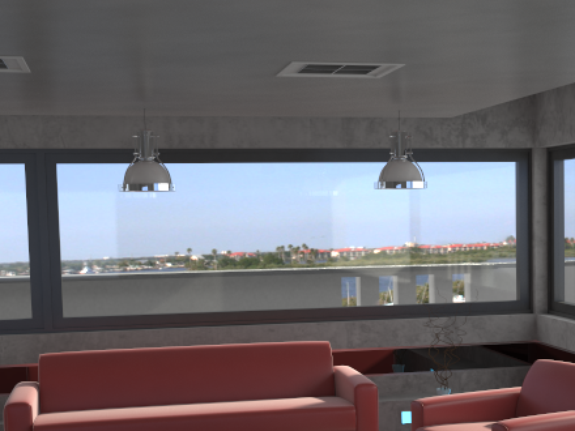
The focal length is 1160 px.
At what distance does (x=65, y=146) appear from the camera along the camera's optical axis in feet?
31.8

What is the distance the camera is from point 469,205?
1034 centimetres

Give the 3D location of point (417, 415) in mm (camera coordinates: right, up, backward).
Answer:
(849, -1316, -7510)

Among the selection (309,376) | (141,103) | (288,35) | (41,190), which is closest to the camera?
(288,35)

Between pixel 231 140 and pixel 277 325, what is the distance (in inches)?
63.2

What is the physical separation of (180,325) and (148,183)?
84.8 inches

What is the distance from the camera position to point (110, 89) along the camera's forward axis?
6.94 metres

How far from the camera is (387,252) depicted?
10.2m

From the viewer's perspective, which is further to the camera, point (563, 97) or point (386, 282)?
point (386, 282)

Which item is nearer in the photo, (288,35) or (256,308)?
(288,35)

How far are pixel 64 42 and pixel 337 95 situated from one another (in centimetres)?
262

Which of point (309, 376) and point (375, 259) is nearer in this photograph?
point (309, 376)

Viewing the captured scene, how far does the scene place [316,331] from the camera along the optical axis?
9.99 metres

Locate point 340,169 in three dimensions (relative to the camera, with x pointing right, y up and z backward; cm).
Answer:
(46, 40, -1017)

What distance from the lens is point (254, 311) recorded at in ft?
32.8

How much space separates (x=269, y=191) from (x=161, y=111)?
187 cm

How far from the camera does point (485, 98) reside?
7.58 metres

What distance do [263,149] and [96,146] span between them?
1.36 m

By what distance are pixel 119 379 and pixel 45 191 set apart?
1789 mm

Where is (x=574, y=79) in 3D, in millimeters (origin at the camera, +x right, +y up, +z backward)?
(1605, 769, -6454)

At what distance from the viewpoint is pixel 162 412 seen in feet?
27.1

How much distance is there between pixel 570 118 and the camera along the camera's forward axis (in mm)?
9443

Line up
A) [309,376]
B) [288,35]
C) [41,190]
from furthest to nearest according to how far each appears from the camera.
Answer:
[41,190] > [309,376] > [288,35]
